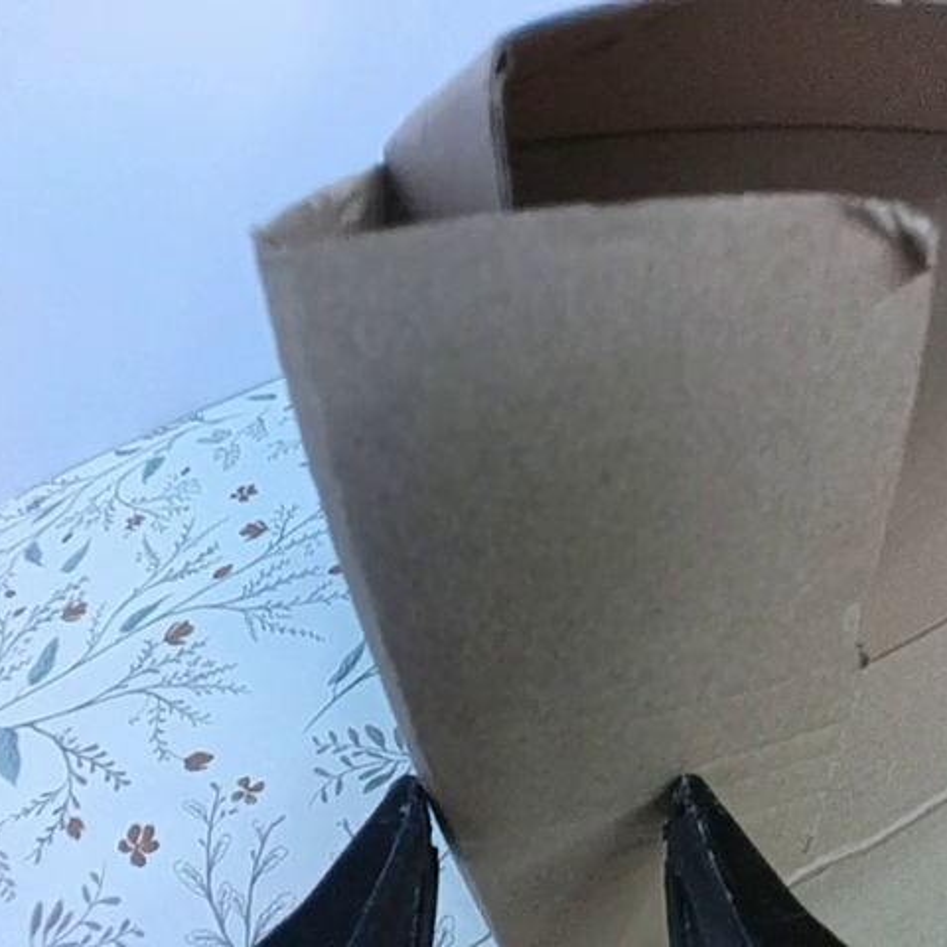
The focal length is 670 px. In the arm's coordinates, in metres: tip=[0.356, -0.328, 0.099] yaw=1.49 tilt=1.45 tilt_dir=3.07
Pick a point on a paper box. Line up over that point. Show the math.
Paper box: at (748, 484)
Spot straight below the gripper: (551, 810)
Gap right in the picture ≈ 0.026 m
Gap up in the picture ≈ 0.007 m
Picture right, in the arm's axes = (cos(yaw), sin(yaw)) = (cos(1.49), sin(1.49)) = (0.081, 0.997)
Picture up, in the arm's axes = (-sin(yaw), cos(yaw)) = (-0.997, 0.081)
Move = gap right × picture right + gap up × picture up = 0.026 × (0.081, 0.997) + 0.007 × (-0.997, 0.081) = (-0.005, 0.026) m
Target = tip + move = (0.356, -0.328) + (-0.005, 0.026) = (0.351, -0.302) m
Length of the move = √((-0.005)² + 0.026²) = 0.026 m
Already lined up (within 0.02 m)? 0.026 ≥ 0.02, so no
